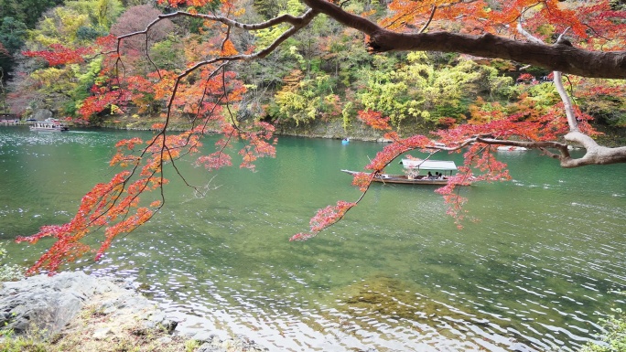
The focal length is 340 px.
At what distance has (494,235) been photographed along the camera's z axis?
8562 mm

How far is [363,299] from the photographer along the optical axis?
5.60 metres

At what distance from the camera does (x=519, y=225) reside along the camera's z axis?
9336 mm

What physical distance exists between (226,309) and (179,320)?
0.69 meters

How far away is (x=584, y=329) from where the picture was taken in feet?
16.2

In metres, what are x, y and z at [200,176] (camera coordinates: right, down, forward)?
(-4.87, 0.00, 14.58)

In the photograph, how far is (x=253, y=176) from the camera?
1433 cm

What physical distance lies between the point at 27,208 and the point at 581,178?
20.3 metres

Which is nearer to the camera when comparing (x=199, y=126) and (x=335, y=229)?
(x=199, y=126)

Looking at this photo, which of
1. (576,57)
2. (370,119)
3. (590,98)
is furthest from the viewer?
(590,98)

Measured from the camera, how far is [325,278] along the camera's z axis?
245 inches

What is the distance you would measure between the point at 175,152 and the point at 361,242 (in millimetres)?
4794

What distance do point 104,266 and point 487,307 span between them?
6900 mm

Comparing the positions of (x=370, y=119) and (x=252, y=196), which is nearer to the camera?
(x=370, y=119)

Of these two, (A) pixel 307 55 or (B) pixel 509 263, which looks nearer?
(B) pixel 509 263

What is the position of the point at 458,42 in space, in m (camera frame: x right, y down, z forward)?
(0.85, -0.79, 1.98)

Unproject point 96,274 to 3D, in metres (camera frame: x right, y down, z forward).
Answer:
(-3.91, 1.79, 6.07)

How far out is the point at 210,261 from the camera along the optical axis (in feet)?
22.3

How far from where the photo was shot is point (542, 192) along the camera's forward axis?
1270 centimetres

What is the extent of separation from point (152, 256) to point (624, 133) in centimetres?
2707

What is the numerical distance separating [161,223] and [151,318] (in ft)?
16.2

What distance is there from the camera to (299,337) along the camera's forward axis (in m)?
4.65

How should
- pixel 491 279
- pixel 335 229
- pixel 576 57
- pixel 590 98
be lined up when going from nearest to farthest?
pixel 576 57
pixel 491 279
pixel 335 229
pixel 590 98
